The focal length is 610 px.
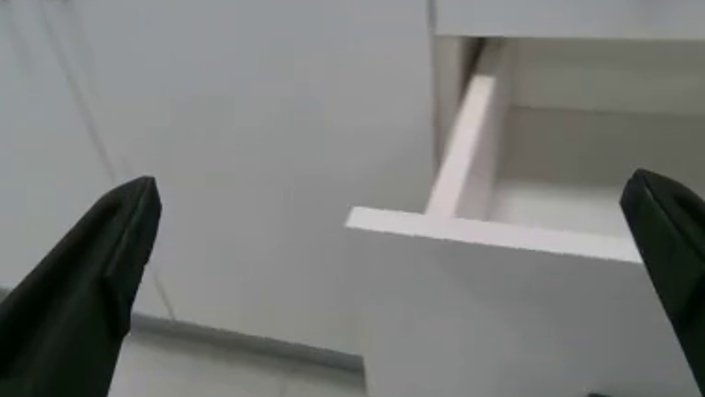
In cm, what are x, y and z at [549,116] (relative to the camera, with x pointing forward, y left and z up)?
(65.2, -20.9, 8.6)

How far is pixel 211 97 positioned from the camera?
2.014 ft

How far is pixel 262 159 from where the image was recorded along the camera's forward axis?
2.090 feet

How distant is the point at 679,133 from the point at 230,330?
1.943 feet

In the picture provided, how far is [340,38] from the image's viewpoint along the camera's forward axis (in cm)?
53.2

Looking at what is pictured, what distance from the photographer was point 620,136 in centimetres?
61.4

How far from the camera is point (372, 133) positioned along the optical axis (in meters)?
0.575

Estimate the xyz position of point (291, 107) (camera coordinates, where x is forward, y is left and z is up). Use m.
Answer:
(0.588, 0.057, 0.086)

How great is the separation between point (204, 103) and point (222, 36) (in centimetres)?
8.0

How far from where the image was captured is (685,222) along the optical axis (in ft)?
0.363

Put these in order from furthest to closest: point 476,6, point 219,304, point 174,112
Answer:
point 219,304 > point 174,112 > point 476,6

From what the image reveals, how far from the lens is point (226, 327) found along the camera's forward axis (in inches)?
32.66

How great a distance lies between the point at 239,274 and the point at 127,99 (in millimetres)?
244

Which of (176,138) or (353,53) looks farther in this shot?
(176,138)

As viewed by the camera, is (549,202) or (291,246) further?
(291,246)

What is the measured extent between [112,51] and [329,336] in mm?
411

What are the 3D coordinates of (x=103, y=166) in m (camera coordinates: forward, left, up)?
(0.727, 0.293, 0.037)

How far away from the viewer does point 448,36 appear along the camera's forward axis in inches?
19.68

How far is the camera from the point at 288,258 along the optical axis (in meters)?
0.710

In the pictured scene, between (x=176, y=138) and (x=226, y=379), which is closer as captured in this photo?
(x=176, y=138)

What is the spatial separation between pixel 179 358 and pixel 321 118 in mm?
524

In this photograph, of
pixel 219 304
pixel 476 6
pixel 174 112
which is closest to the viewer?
pixel 476 6

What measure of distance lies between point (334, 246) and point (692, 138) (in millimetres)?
375
